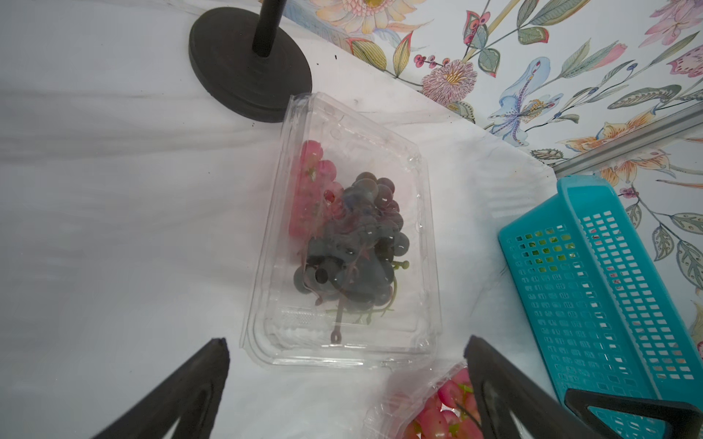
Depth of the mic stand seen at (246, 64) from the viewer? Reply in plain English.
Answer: The mic stand seen at (246, 64) appears at a camera distance of 0.22 m.
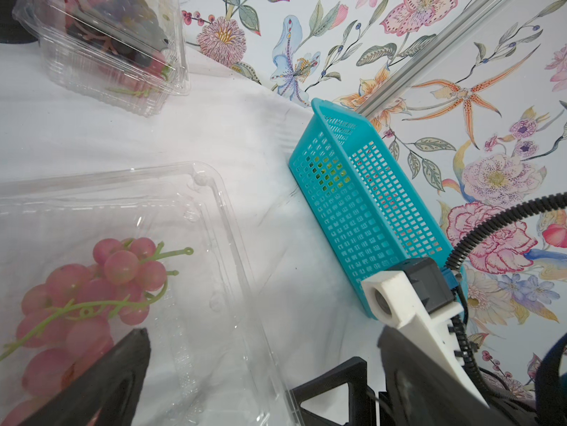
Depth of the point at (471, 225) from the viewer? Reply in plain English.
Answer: The point at (471, 225) appears at a camera distance of 0.58 m.
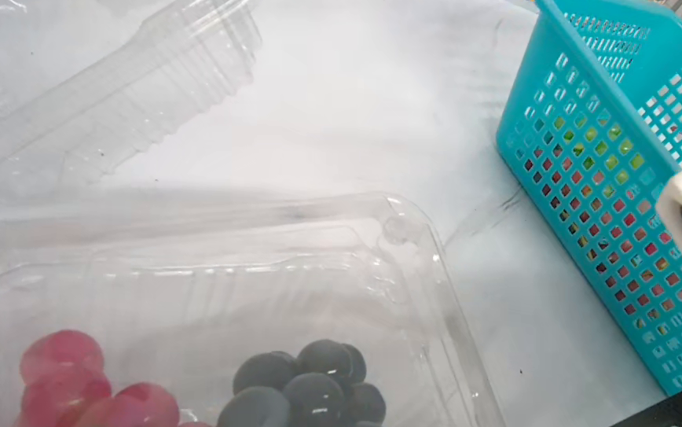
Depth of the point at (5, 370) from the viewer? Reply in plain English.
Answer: The point at (5, 370) appears at a camera distance of 0.19 m.
